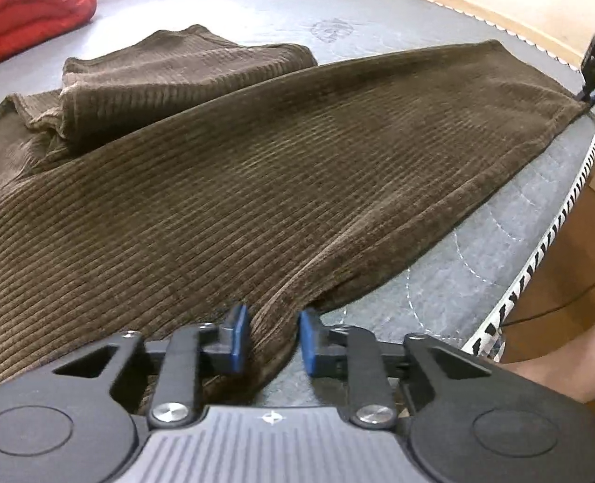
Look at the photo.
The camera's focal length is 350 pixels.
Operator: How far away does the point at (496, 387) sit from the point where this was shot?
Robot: Around 0.067 m.
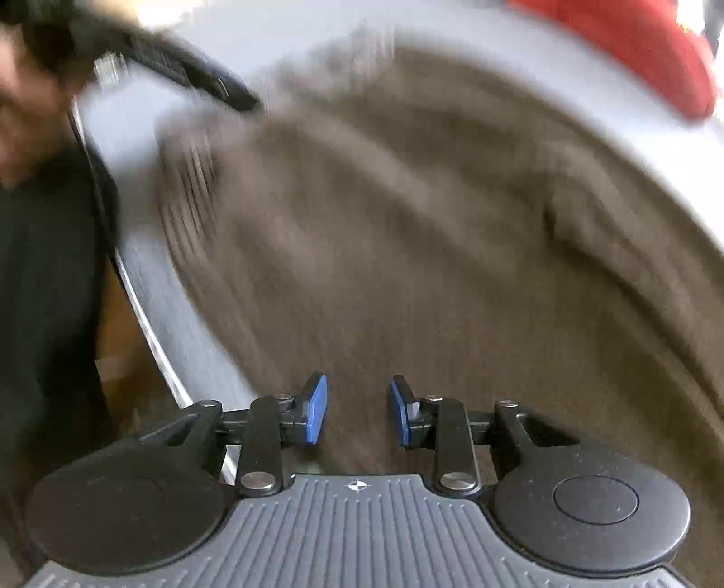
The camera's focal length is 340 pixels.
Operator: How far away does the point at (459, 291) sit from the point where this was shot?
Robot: Around 0.237 m.
